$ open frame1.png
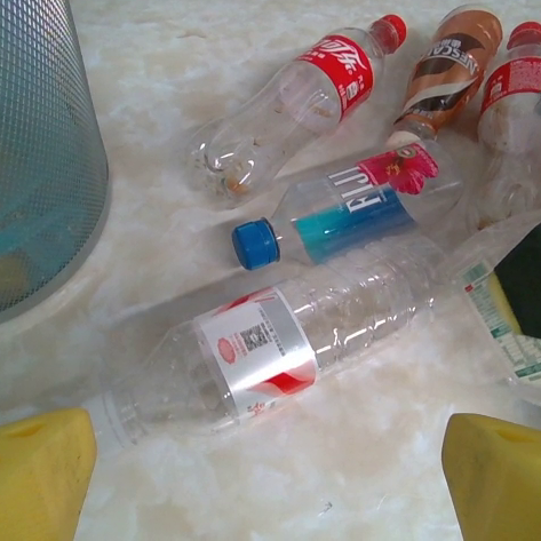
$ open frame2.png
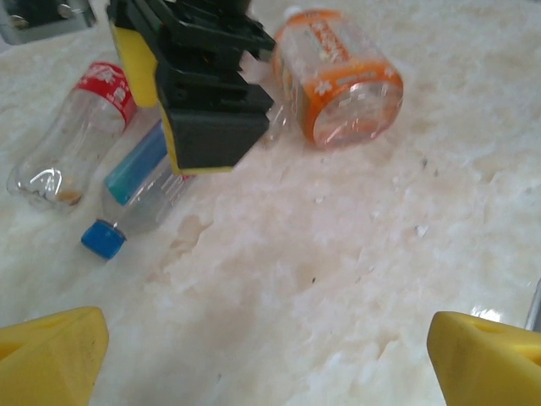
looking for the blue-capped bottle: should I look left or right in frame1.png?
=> right
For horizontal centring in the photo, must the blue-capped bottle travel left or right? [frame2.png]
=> right
